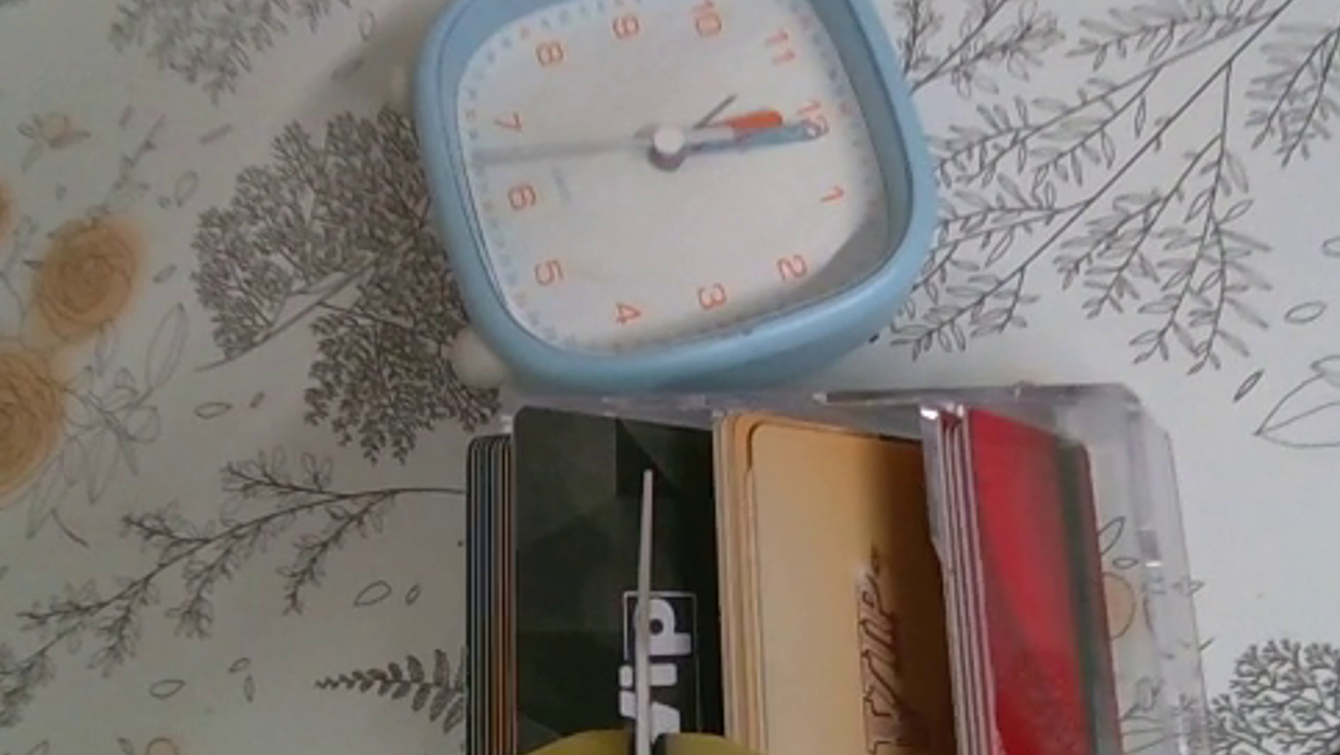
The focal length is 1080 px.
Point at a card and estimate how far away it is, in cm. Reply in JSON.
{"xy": [578, 462], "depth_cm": 16.5}
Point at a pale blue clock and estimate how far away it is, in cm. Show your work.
Pixel: (678, 159)
Edge pixels: (434, 197), (913, 117)
Size in the image = √((913 − 434)² + (197 − 117)²) = 486 px
Actual size ≈ 8.9 cm
Depth = focal length × actual size ÷ size in the image = 1080 × 8.9 ÷ 486 = 19.8 cm
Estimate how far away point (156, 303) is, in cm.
26.0
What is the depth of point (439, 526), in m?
0.23
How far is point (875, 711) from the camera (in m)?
0.17
